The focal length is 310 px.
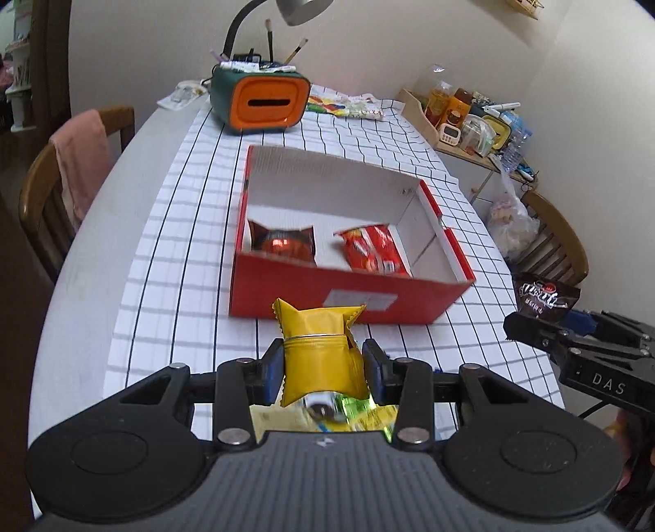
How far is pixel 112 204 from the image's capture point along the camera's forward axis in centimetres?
38.3

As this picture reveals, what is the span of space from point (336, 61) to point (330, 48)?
0.187 ft

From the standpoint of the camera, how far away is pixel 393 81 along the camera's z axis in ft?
3.093

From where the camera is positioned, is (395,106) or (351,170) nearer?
(351,170)

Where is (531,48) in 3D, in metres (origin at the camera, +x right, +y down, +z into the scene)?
(0.880, -0.955, 0.804)

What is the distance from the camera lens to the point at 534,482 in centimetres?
3.7

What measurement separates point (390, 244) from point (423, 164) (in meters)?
0.444

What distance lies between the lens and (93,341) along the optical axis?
0.260 m

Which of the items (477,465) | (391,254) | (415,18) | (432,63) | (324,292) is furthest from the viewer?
(432,63)

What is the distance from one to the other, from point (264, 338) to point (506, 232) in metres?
0.995

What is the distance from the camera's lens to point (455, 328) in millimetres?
425

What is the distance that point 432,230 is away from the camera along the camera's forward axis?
1.388 ft

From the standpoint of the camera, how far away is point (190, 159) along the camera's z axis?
49.5 centimetres

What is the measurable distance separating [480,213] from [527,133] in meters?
0.380

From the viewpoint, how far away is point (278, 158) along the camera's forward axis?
41.0cm

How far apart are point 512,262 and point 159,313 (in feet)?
3.892

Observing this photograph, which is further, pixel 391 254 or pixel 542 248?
pixel 542 248

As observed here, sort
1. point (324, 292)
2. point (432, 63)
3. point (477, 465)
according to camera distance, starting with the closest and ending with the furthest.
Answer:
point (477, 465), point (324, 292), point (432, 63)

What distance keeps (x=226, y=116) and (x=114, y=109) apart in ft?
1.032

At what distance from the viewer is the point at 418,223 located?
0.462 m

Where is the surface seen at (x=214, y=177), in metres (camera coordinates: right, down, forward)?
(-0.187, -0.161, 0.481)

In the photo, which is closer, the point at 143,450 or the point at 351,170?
the point at 143,450

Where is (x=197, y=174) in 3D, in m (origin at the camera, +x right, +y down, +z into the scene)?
(-0.217, -0.167, 0.474)
